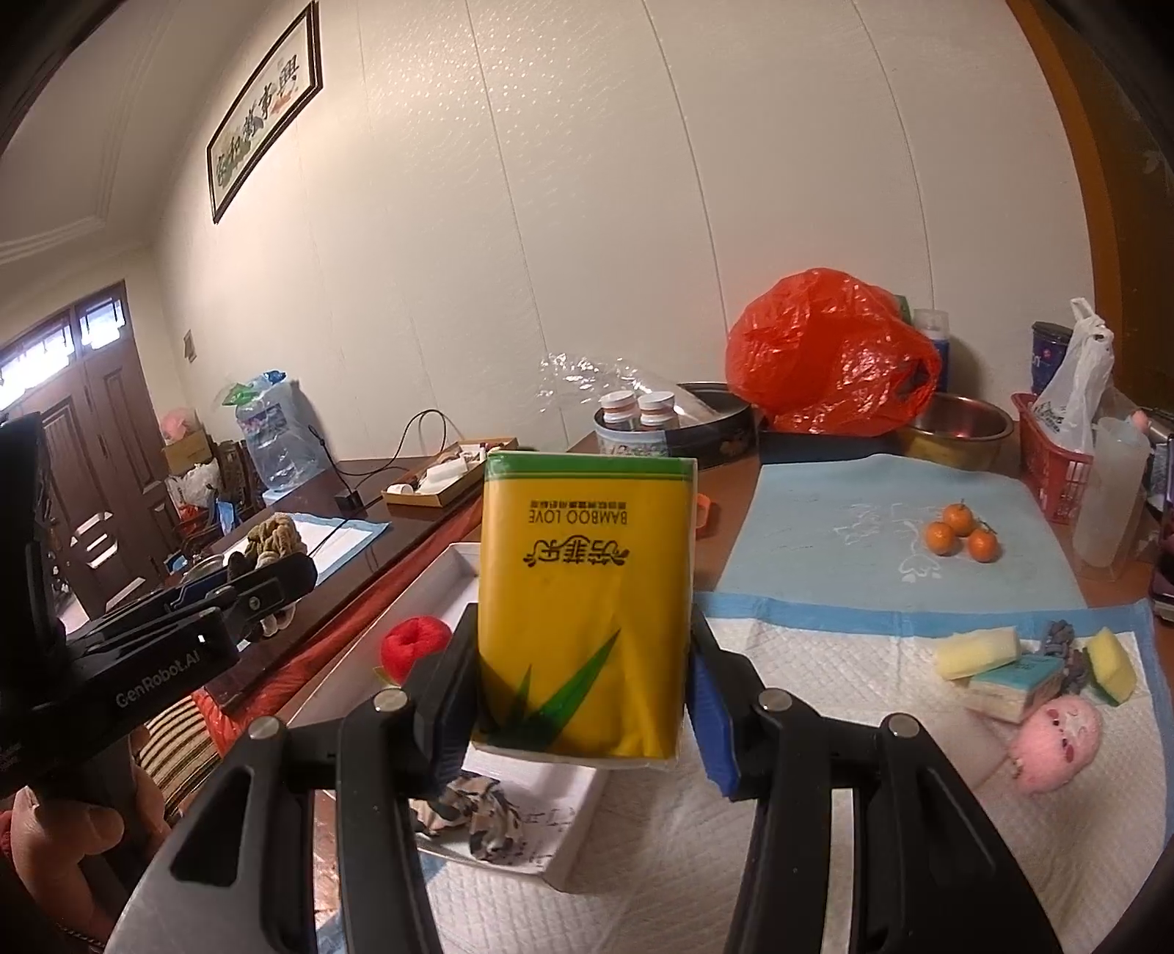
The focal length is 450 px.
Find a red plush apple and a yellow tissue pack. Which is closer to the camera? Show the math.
Red plush apple: pixel (417, 637), depth ~ 35.5 cm
Yellow tissue pack: pixel (585, 597), depth ~ 9.8 cm
Compare the depths: 9.8 < 35.5
Answer: yellow tissue pack
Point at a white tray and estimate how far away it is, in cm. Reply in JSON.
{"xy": [556, 796], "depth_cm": 24.6}
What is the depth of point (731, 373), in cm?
61.7
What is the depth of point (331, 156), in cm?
91.0
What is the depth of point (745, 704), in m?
0.07
